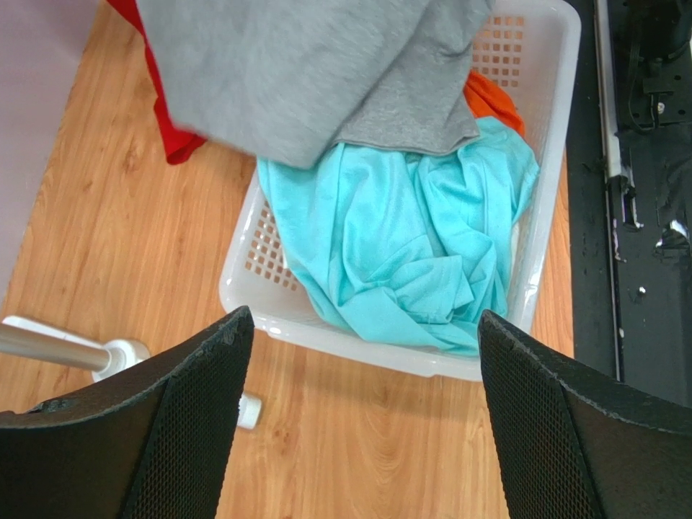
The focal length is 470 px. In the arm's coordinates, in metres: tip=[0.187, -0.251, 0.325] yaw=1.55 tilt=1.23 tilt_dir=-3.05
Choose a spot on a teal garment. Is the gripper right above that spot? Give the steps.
Teal garment: pixel (397, 218)
Going straight down, the gripper lands at: (464, 394)
Offset right in the picture ≈ -0.037 m
Offset up in the picture ≈ 0.134 m
Picture right, in the arm's axes = (cos(yaw), sin(yaw)) = (cos(1.55), sin(1.55)) = (0.021, 1.000)
Picture up, in the arm's axes = (-sin(yaw), cos(yaw)) = (-1.000, 0.021)
Move = offset right × picture right + offset up × picture up = -0.037 × (0.021, 1.000) + 0.134 × (-1.000, 0.021) = (-0.135, -0.034) m
Target = tip + move = (0.187, -0.251) + (-0.135, -0.034) = (0.052, -0.285) m
Distance to move = √((-0.135)² + (-0.034)²) = 0.139 m
Lined up (within 0.02 m)? 0.139 ≥ 0.02, so no
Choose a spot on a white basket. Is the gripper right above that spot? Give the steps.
White basket: pixel (525, 47)
Going straight down, the gripper lands at: (464, 394)
Offset right in the picture ≈ 0.084 m
Offset up in the picture ≈ 0.323 m
Picture right, in the arm's axes = (cos(yaw), sin(yaw)) = (cos(1.55), sin(1.55)) = (0.021, 1.000)
Picture up, in the arm's axes = (-sin(yaw), cos(yaw)) = (-1.000, 0.021)
Move = offset right × picture right + offset up × picture up = 0.084 × (0.021, 1.000) + 0.323 × (-1.000, 0.021) = (-0.321, 0.091) m
Target = tip + move = (0.187, -0.251) + (-0.321, 0.091) = (-0.134, -0.160) m
Distance to move = √((-0.321)² + 0.091²) = 0.334 m
Lined up (within 0.02 m)? 0.334 ≥ 0.02, so no
